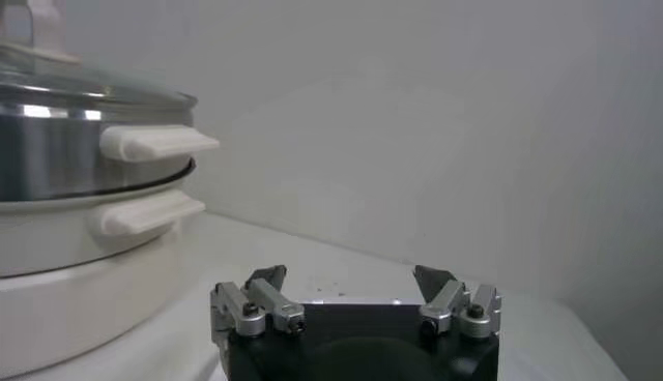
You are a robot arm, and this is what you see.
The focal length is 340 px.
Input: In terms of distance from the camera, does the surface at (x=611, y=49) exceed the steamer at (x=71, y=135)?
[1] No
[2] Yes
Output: [2]
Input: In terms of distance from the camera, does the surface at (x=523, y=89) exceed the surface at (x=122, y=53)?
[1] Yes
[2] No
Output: [2]
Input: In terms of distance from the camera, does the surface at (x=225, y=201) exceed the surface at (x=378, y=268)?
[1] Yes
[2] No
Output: [1]
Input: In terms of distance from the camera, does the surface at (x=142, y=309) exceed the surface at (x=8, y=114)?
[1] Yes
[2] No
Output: [1]
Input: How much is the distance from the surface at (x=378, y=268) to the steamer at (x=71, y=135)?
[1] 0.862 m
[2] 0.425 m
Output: [2]
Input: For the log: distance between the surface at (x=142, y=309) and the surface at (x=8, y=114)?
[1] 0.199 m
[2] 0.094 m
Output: [1]
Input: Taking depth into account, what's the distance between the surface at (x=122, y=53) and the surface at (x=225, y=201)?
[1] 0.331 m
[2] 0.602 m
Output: [1]
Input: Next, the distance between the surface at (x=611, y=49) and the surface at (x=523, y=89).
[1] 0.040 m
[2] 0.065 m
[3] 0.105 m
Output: [3]
